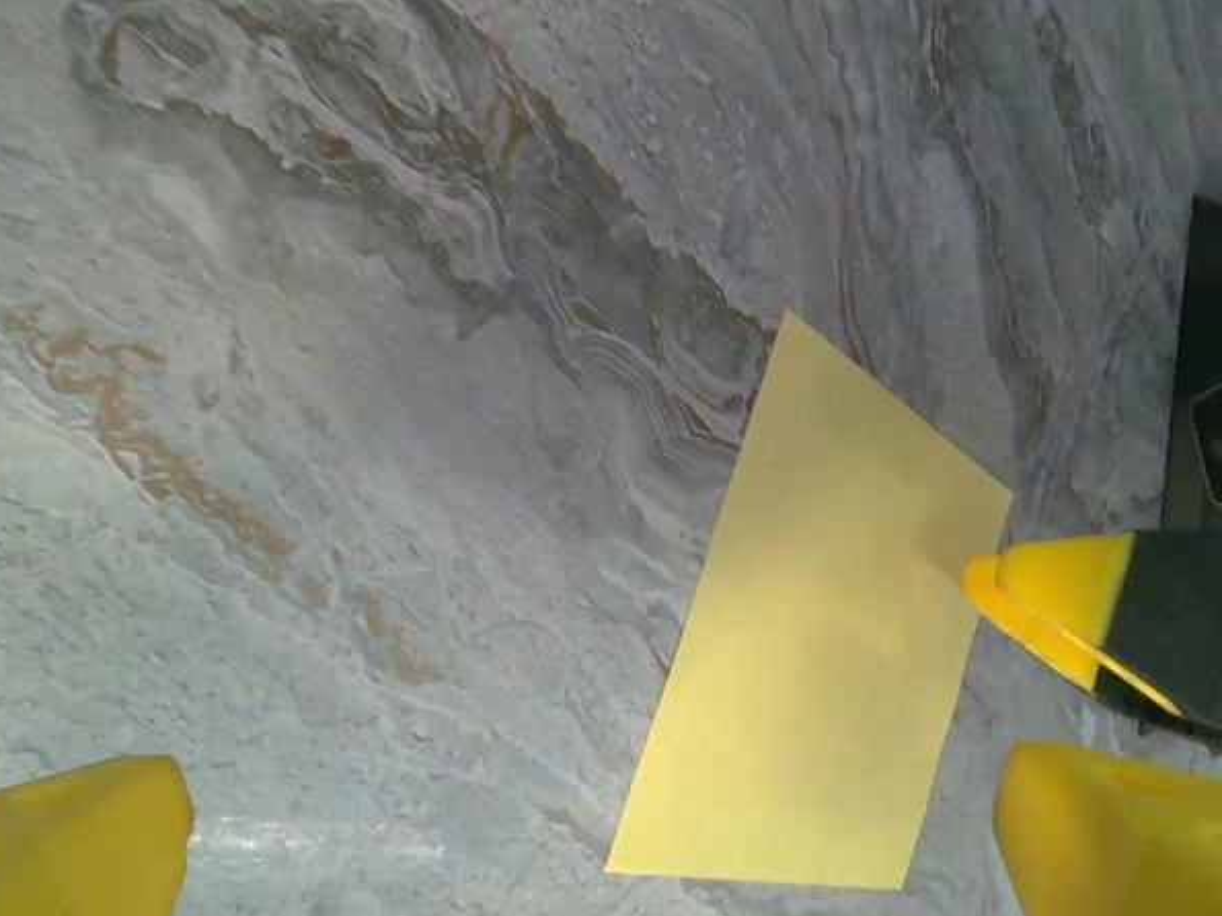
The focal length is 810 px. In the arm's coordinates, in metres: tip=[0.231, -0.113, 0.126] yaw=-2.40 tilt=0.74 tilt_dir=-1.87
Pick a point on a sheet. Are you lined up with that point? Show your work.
Sheet: at (832, 654)
Going straight down, the gripper lands at: (274, 604)
Error right in the image ≈ 0.215 m
Error up in the image ≈ -0.054 m
Image right, in the arm's axes = (cos(yaw), sin(yaw)) = (cos(-2.40), sin(-2.40)) = (-0.737, -0.675)
Image up, in the arm's axes = (-sin(yaw), cos(yaw)) = (0.675, -0.737)
Move = error right × image right + error up × image up = 0.215 × (-0.737, -0.675) + (-0.054) × (0.675, -0.737) = (-0.195, -0.105) m
Target = tip + move = (0.231, -0.113) + (-0.195, -0.105) = (0.036, -0.218) m
Length of the move = √((-0.195)² + (-0.105)²) = 0.221 m
Lined up (within 0.02 m)? 0.221 ≥ 0.02, so no
